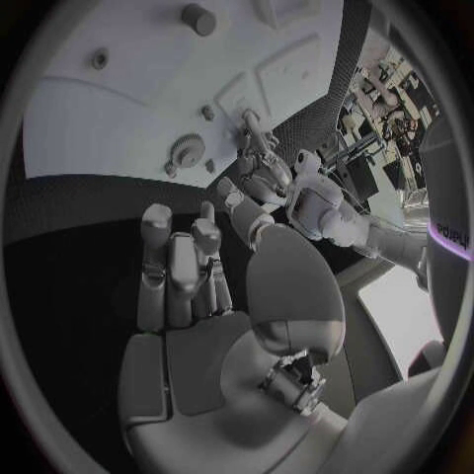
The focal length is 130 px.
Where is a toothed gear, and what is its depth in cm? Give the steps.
Position in the image: (188, 150)
Edges: (188, 134), (188, 167)
Span in the image = 167 − 134 = 33 px
Real span ≈ 4.5 cm
Depth = focal length × real span ÷ span in the image = 130 × 4.5 ÷ 33 = 17.7 cm
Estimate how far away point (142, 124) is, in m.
0.120
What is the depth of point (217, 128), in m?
0.201
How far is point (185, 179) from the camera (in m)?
0.282
